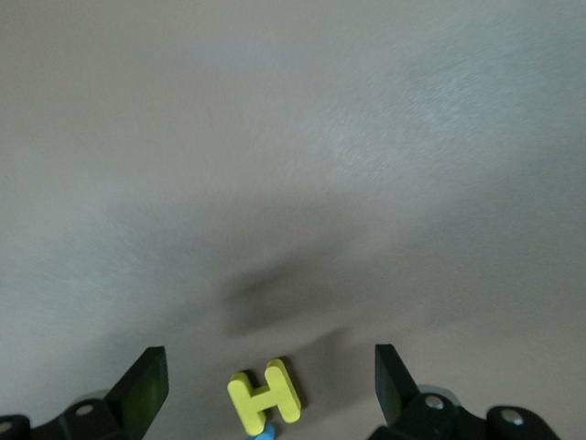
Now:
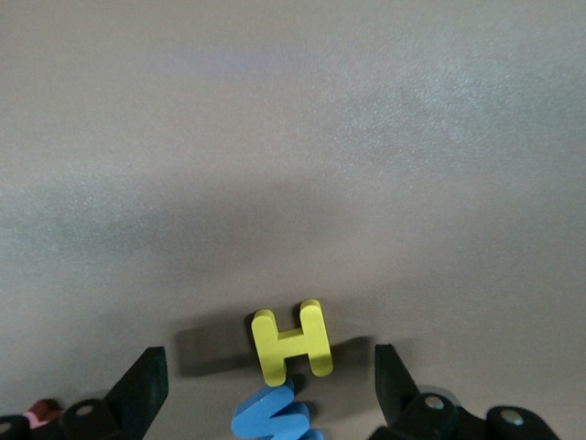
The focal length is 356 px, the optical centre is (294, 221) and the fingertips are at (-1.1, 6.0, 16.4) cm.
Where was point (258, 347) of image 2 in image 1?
[235, 404]
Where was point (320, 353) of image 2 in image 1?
[287, 403]
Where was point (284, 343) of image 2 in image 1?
[256, 399]
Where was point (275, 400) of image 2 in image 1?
out of view
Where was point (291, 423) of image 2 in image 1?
out of view
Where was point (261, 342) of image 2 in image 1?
[237, 400]
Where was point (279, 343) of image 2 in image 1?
[251, 400]
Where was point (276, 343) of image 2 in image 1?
[250, 400]
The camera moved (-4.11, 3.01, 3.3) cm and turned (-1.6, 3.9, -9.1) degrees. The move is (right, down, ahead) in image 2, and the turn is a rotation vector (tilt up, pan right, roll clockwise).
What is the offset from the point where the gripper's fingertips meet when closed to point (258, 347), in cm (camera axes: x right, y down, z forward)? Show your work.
Same point in image 1: (235, 404)
Lens distortion: small
With the camera's turn undone = (235, 404) rotated by (1.6, -3.9, 9.1) degrees = (183, 381)
Disparity in x = 183 − 258 = -75 px
Pixels from centre = 183 − 294 = -111 px
Depth = (focal length × move right − pixels from centre × move ahead) / disparity = (356 × (-4.11) − (-111) × 3.3) / (-75) = (-1463.16 − (-366.3)) / (-75) = -1096.86 / (-75) = 14.6 cm
Right of the camera = (x − centre x) × depth / focal length = (258 − 294) × 14.6 / 356 = -1.5 cm
Down from the camera = (y − centre y) × depth / focal length = (347 − 221) × 14.6 / 356 = 5.2 cm
From the fingertips = (right, down, depth) − fingertips = (-1.5, 5.2, 14.6) − (-1.1, 6.0, 16.4) = (-0.4, -0.8, -1.8) cm
If I closed now, would that point be between the fingertips? maybe
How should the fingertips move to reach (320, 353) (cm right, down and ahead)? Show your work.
Same point in image 1: (287, 403)
Lens distortion: small
With the camera's turn undone = (287, 403) rotated by (1.6, -3.9, 9.1) degrees = (235, 387)
Disparity in x = 235 − 320 = -85 px
Pixels from centre = 235 − 294 = -59 px
Depth = (focal length × move right − pixels from centre × move ahead) / disparity = (356 × (-4.11) − (-59) × 3.3) / (-85) = (-1463.16 − (-194.7)) / (-85) = -1268.46 / (-85) = 14.9 cm
Right of the camera = (x − centre x) × depth / focal length = (320 − 294) × 14.9 / 356 = 1.1 cm
Down from the camera = (y − centre y) × depth / focal length = (353 − 221) × 14.9 / 356 = 5.5 cm
From the fingertips = (right, down, depth) − fingertips = (1.1, 5.5, 14.9) − (-1.1, 6.0, 16.4) = (2.2, -0.5, -1.5) cm
If I closed now, would that point be between the fingertips? maybe
